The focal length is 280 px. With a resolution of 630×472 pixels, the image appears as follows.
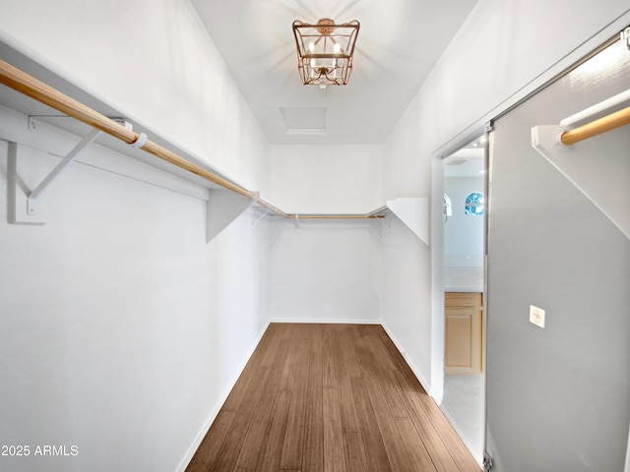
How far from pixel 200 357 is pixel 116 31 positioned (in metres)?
1.68

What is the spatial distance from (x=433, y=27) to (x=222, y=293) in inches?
90.7

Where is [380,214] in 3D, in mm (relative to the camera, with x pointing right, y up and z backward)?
(850, 275, -3604)

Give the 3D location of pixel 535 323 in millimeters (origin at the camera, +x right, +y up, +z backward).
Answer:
(916, -363, -1155)

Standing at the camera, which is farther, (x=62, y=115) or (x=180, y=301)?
(x=180, y=301)

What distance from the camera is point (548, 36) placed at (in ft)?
3.49

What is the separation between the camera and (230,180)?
139 cm

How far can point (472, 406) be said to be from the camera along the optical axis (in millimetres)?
2225

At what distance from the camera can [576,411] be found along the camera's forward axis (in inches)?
37.8

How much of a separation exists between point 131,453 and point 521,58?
2.31m

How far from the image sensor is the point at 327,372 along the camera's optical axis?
260 cm

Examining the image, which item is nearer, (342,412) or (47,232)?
(47,232)

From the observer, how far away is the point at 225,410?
2045 millimetres

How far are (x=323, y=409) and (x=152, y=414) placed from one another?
1246mm

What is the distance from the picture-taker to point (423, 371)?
238 centimetres

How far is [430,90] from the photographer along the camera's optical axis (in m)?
2.23

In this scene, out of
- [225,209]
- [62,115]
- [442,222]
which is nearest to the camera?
[62,115]

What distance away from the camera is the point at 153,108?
119 cm

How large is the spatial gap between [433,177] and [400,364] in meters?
1.84

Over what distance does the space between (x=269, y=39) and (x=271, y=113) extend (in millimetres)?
1164

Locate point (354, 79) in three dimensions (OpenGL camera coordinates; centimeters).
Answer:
(33, 129, -228)

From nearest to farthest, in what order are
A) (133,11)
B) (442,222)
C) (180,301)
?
1. (133,11)
2. (180,301)
3. (442,222)

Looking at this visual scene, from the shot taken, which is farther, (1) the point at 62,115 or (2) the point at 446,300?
(2) the point at 446,300
